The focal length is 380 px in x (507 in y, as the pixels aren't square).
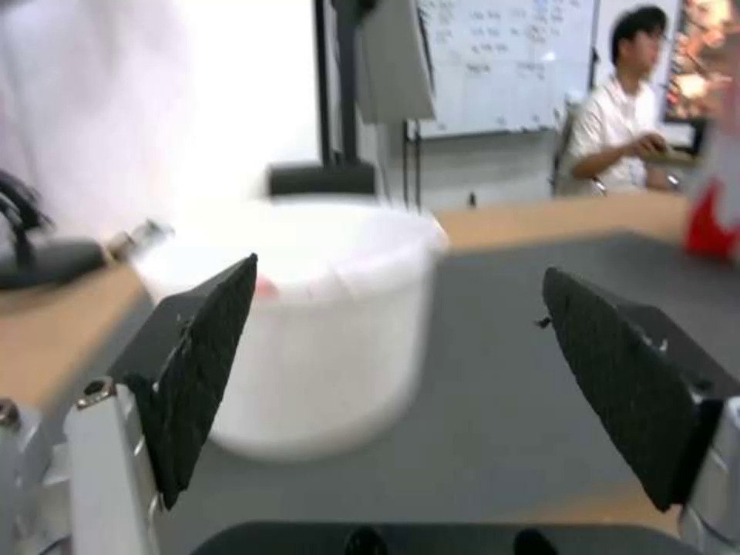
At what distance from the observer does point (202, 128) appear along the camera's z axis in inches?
29.46

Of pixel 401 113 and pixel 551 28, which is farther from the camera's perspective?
pixel 551 28

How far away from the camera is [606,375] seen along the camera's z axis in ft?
0.313

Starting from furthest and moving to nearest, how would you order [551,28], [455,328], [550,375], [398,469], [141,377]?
[551,28], [455,328], [550,375], [398,469], [141,377]

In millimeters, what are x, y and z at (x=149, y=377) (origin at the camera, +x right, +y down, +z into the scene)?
(-45, 15, 77)

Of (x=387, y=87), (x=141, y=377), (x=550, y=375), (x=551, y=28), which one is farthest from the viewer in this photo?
(x=551, y=28)

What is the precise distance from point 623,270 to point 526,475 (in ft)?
1.263

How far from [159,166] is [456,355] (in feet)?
2.199

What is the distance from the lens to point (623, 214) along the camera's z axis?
777 mm

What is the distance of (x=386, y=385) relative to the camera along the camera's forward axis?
0.955ft

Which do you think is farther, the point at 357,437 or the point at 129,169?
the point at 129,169

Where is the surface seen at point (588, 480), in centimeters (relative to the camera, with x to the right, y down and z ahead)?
(14.2, 9.7, 24.1)

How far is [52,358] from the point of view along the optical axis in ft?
1.243

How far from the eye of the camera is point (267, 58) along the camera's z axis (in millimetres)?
747

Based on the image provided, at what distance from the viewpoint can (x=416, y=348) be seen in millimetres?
317

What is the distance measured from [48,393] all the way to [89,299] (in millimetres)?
211

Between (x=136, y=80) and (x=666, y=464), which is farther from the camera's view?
(x=136, y=80)

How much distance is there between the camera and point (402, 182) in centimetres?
306.8

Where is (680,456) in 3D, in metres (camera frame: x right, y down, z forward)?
(0.062, 0.026, 0.074)

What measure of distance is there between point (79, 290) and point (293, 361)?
1.528ft

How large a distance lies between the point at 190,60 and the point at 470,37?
2.633 meters

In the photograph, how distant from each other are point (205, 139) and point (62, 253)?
0.948 feet

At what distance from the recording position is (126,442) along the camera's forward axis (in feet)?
0.221
